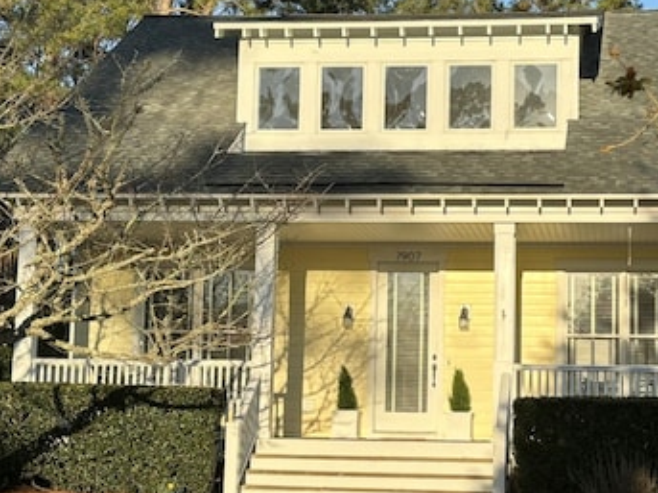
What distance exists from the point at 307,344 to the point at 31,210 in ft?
22.0

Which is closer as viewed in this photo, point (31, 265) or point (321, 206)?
point (31, 265)

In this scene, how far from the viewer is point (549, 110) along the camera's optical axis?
51.7ft

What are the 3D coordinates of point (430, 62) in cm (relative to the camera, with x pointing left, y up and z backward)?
(-134, 243, -1608)

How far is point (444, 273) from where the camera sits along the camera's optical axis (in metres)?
16.5

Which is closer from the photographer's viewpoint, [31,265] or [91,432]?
[31,265]

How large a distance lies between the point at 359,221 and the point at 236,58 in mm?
5636

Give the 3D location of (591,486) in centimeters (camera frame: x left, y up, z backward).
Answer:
(-260, -237, -1210)

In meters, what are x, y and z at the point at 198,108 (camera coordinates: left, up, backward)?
(1.86, 1.98, -17.68)

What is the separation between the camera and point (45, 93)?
53.8 feet

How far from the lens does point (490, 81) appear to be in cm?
1596

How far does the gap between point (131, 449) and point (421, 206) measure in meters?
4.27

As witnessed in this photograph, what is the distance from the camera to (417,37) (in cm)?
1611

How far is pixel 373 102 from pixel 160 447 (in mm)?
5438

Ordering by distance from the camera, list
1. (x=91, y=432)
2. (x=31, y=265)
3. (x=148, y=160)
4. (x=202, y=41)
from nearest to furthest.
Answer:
1. (x=31, y=265)
2. (x=91, y=432)
3. (x=148, y=160)
4. (x=202, y=41)

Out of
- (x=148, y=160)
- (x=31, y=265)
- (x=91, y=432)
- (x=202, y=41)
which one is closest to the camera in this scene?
(x=31, y=265)

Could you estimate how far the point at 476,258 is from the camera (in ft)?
54.0

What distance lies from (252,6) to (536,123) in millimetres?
15306

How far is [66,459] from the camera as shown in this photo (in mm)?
13669

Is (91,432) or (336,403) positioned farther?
(336,403)

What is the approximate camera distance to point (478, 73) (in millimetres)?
16009

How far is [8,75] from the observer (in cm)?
1108

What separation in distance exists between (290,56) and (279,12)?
1416 cm
